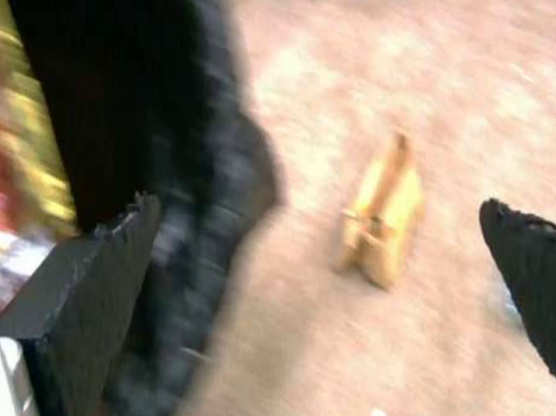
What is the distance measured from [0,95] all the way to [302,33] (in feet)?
2.045

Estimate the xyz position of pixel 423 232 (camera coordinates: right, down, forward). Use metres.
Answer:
(0.179, 0.023, 0.479)

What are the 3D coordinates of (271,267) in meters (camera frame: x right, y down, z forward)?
(-0.007, 0.052, 0.454)

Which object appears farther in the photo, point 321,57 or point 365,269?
point 321,57

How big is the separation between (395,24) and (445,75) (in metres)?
0.152

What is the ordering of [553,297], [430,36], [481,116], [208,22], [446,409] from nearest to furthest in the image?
[553,297]
[208,22]
[446,409]
[481,116]
[430,36]

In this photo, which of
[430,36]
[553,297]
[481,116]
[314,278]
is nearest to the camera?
[553,297]

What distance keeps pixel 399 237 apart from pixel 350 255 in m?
0.059

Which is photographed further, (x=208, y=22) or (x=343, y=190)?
(x=343, y=190)

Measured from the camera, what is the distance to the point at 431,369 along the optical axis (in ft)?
1.254

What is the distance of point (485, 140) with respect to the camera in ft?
1.899

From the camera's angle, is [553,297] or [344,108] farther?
[344,108]

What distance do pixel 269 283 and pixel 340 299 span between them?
8.0 cm

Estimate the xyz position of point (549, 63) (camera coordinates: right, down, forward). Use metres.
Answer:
(0.504, -0.201, 0.711)

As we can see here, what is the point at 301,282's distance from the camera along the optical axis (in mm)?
440

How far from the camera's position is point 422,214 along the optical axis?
1.626 ft

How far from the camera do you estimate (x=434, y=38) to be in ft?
2.471

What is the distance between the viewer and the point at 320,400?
0.368 m

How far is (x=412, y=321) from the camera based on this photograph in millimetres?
412

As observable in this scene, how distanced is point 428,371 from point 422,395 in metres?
0.021

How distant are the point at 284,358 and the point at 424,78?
461mm

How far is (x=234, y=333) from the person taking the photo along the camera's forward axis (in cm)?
40.7

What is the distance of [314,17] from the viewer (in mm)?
782
